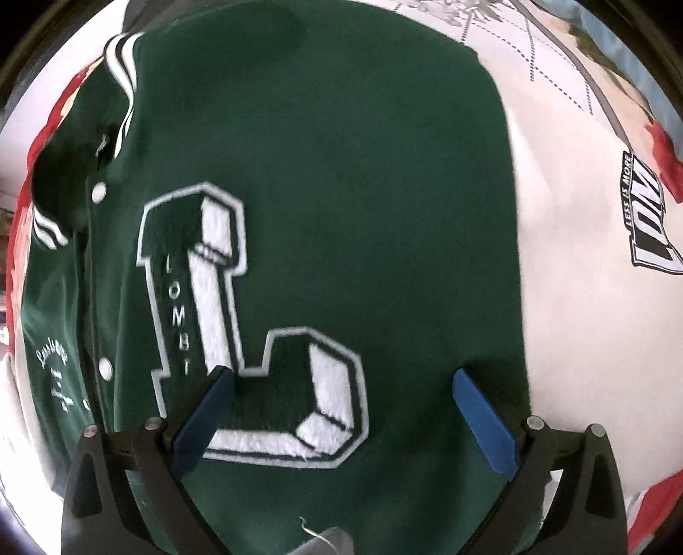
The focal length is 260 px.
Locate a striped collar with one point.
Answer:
[121, 64]

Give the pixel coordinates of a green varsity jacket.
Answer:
[363,192]

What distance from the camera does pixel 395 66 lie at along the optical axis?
0.116 meters
